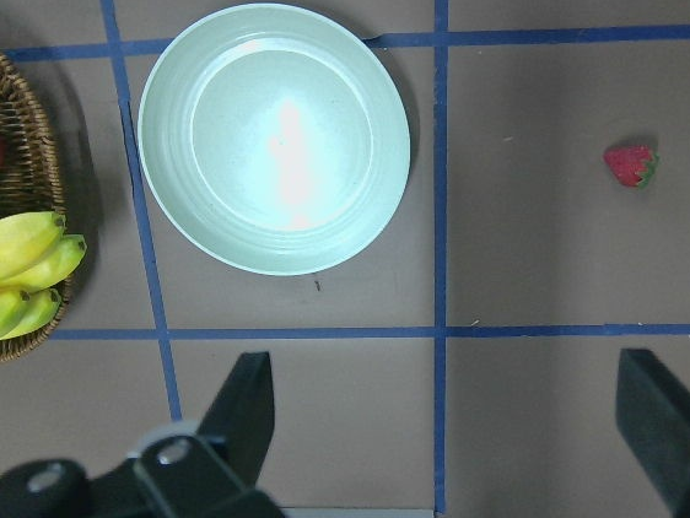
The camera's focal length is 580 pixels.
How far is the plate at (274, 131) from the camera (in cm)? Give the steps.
Actual span: about 19.5 cm
Edge pixels: (273, 4), (273, 274)
Span in pixels = 274 - 4 = 270 px
Depth = focal length * actual span / span in pixels = 580 * 19.5 / 270 = 41.9 cm
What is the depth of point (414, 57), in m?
0.414
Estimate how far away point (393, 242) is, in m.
0.461
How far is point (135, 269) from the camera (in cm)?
47.4
